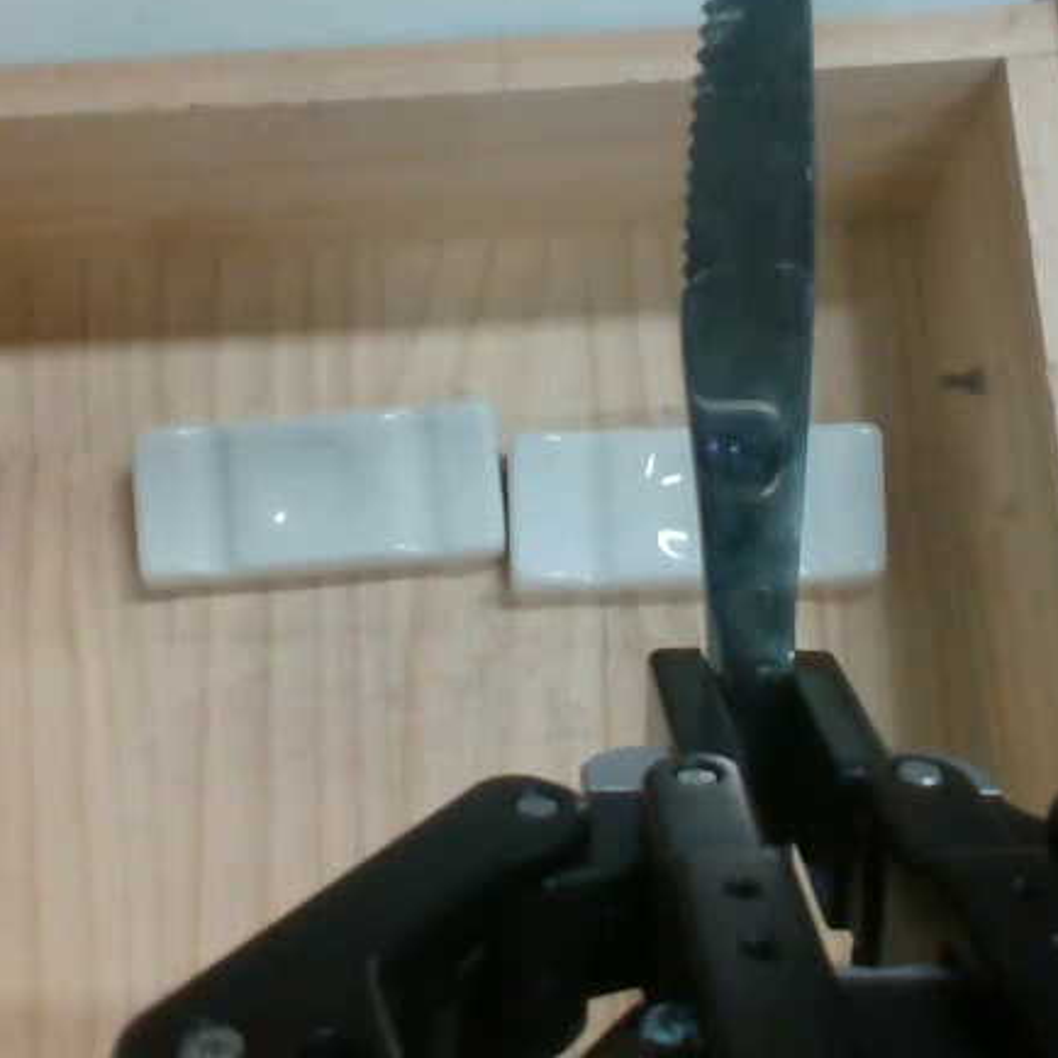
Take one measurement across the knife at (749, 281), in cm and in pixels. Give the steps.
True size ≈ 1.4 cm
Endpoints: (686, 280), (813, 283)
Apparent size = √((813 − 686)² + (283 − 280)²) = 127 px
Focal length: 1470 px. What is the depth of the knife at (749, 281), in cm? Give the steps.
Distance = focal length × true size ÷ apparent size = 1470 × 1.4 ÷ 127 = 16.2 cm
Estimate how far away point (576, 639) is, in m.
0.43
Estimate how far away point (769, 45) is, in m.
0.16
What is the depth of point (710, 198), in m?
0.16
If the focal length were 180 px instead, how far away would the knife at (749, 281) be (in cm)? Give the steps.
Distance = focal length × true size ÷ apparent size = 180 × 1.4 ÷ 127 = 2.0 cm
